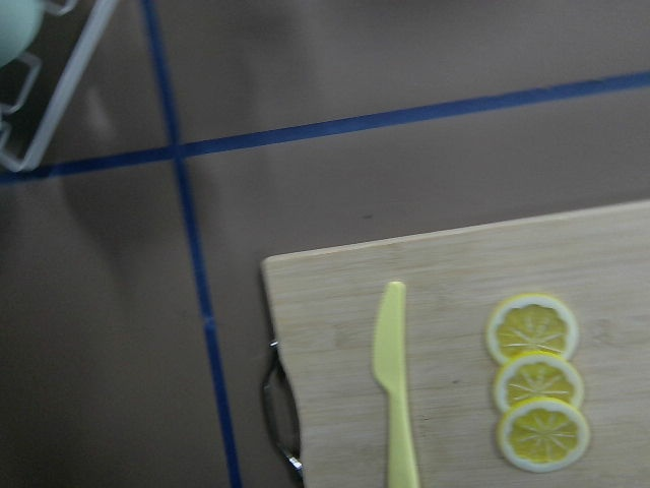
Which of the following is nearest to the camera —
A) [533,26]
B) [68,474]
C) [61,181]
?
[533,26]

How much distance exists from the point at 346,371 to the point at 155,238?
0.178m

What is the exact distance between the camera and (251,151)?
1.145ft

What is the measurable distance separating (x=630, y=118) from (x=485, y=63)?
4.04 inches

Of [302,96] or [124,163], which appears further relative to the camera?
[124,163]

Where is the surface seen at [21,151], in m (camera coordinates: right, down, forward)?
(-0.237, -0.074, 0.367)

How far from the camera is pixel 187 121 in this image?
1.156 ft

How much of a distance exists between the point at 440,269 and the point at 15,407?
0.371 m

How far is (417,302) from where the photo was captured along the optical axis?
0.333 m

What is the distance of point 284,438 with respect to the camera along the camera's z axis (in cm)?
37.3

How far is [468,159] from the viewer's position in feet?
1.086

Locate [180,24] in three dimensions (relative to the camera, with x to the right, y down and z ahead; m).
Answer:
(-0.106, -0.161, 0.344)

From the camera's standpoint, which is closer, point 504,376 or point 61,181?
point 504,376

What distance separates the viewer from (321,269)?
33.9cm

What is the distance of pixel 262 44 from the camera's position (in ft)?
1.110

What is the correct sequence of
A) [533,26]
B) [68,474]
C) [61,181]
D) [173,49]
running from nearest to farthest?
[533,26], [173,49], [61,181], [68,474]

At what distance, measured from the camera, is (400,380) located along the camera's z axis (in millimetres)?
338

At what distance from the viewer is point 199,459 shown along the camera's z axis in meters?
0.385

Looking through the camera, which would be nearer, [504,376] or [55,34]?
[504,376]

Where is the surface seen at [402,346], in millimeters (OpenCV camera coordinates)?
(55, 71, 336)

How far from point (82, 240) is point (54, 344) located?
92 mm

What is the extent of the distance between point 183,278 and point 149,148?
0.333 ft

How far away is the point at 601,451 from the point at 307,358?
0.711 ft
